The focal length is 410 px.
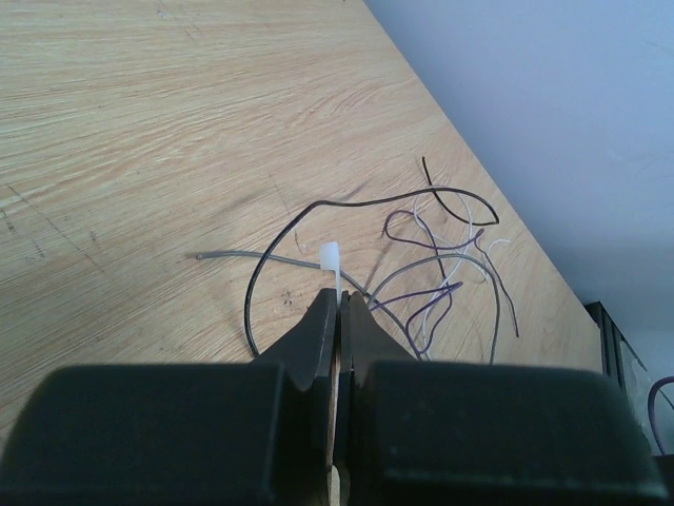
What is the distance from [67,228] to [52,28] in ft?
0.39

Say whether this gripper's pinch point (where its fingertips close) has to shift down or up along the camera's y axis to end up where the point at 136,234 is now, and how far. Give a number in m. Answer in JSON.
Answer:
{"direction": "up", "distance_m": 0.027}

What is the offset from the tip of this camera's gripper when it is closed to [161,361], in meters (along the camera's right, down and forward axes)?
(-0.069, 0.027, 0.025)

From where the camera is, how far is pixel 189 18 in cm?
29.3

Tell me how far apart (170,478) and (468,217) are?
0.47 meters

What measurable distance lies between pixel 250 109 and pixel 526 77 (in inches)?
17.54

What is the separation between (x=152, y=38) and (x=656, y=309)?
2.421 feet

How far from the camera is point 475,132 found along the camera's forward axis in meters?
0.63

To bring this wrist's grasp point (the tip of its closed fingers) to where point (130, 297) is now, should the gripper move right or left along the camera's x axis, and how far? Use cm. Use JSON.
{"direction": "left", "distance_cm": 8.4}

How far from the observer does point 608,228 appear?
1.974ft

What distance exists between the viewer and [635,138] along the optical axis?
1.769 ft

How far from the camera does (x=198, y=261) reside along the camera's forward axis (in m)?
0.21

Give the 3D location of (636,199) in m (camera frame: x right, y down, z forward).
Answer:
(0.417, -0.076, 0.569)

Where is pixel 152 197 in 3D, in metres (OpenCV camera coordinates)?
(-0.094, -0.029, 0.207)

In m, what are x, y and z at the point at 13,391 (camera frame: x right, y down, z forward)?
(-0.110, 0.046, 0.138)

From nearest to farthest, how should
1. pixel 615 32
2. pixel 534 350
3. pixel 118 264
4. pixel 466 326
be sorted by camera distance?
pixel 118 264, pixel 466 326, pixel 534 350, pixel 615 32

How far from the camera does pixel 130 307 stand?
176mm

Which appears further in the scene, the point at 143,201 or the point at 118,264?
the point at 143,201

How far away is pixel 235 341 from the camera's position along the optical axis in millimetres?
202

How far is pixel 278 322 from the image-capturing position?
22.5 cm

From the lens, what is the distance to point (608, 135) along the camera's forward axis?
55.2 centimetres

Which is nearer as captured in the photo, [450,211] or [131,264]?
[131,264]

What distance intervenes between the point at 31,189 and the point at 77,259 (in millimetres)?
35

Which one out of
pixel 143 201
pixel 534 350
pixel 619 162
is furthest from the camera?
pixel 619 162

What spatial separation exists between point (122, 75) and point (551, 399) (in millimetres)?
266

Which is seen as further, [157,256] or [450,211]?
[450,211]

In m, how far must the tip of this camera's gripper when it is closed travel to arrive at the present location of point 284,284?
0.09
